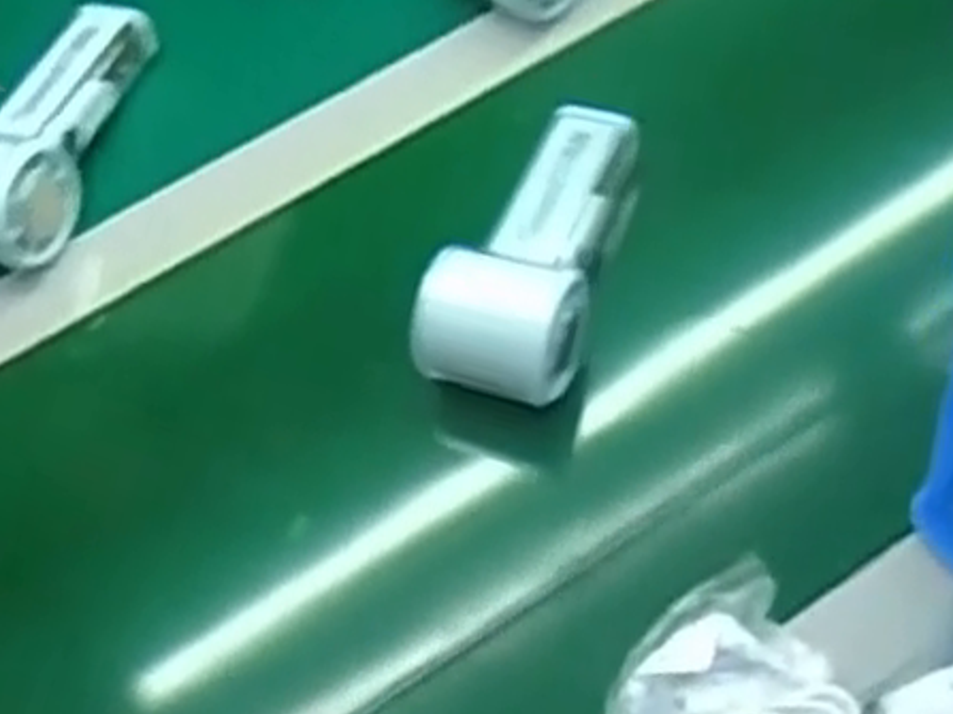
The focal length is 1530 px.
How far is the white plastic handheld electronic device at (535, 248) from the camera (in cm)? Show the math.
Edge pixels: (573, 105), (476, 391)
Physical size ≈ 13.3 cm
Size in the image = √((573 − 476)² + (391 − 105)²) = 302 px
Depth = focal length × physical size / size in the image = 1530 × 13.3 / 302 = 67.4 cm
